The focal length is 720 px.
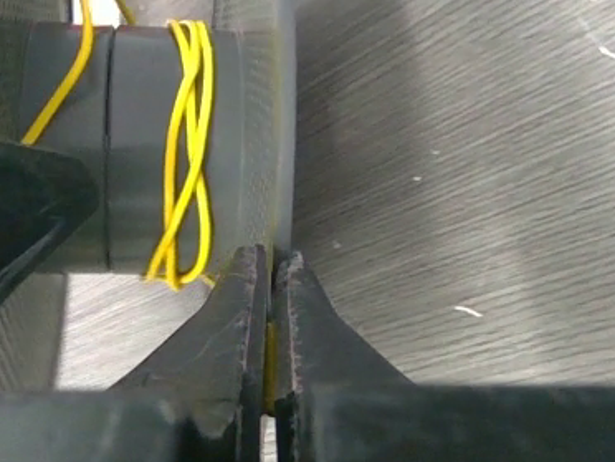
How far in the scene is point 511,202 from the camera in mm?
240

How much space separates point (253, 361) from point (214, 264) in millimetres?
95

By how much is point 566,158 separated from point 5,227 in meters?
0.170

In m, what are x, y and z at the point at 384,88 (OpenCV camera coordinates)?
(0.029, -0.055, 0.273)

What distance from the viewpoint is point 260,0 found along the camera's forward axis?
0.167 metres

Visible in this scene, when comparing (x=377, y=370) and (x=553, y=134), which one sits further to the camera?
(x=553, y=134)

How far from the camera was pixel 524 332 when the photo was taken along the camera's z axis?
23.7cm

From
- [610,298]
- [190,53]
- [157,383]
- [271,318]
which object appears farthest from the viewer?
[610,298]

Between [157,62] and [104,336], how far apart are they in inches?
9.36

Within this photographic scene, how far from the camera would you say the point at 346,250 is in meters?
0.285

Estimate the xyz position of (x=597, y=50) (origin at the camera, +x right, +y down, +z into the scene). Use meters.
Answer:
(0.090, -0.056, 0.221)

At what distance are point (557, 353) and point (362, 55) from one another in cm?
13.2

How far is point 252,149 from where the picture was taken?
17.2 centimetres

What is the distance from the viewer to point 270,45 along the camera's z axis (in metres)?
0.158

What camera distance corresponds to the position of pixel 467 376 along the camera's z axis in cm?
25.0

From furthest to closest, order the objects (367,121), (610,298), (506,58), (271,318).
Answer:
(367,121) → (506,58) → (610,298) → (271,318)

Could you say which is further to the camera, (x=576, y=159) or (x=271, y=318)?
(x=576, y=159)

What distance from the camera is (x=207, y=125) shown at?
0.597 feet

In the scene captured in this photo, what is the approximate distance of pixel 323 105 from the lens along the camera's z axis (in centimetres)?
29.3

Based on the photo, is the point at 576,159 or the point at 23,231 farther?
the point at 576,159

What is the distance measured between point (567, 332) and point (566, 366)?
11 mm

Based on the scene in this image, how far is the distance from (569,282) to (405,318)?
63 millimetres

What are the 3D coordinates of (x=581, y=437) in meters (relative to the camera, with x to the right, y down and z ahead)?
(0.013, 0.010, 0.035)
